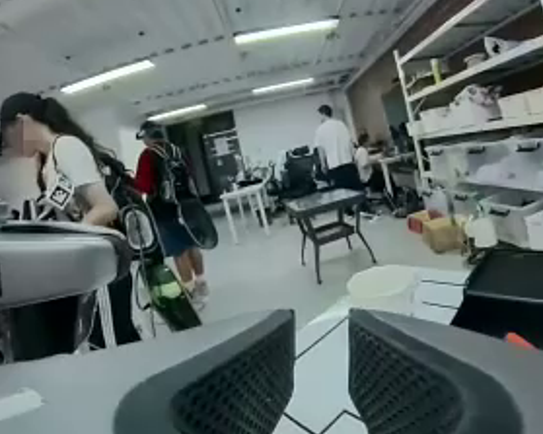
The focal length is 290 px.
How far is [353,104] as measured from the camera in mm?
5270

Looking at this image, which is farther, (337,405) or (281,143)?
(281,143)

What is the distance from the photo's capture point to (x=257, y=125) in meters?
4.94

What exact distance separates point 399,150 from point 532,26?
9.222 feet

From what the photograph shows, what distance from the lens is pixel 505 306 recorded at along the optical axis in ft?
1.03

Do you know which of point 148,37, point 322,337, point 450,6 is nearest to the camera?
point 322,337

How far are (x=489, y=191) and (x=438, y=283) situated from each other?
2.06 m

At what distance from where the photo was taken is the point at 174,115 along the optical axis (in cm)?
502.9

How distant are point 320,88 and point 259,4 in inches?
86.35

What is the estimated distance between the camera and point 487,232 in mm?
1702

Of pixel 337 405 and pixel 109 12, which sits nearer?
pixel 337 405

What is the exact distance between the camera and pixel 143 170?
2.56m

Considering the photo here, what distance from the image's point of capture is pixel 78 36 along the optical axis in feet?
8.68

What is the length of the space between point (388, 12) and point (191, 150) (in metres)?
4.03

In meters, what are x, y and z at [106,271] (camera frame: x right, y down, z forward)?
(-0.084, 0.029, 0.145)

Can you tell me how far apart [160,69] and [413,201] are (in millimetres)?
4115

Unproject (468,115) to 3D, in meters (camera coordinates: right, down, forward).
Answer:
(1.506, -0.746, 1.856)

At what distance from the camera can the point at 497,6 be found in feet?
4.46

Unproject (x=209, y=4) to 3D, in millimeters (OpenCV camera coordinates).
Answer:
(-754, -2256, 2695)

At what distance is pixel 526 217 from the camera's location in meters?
1.45

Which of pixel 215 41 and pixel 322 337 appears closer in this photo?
pixel 322 337

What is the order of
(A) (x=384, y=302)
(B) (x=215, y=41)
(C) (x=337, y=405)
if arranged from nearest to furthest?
(C) (x=337, y=405)
(A) (x=384, y=302)
(B) (x=215, y=41)

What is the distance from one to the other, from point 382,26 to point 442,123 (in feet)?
9.08
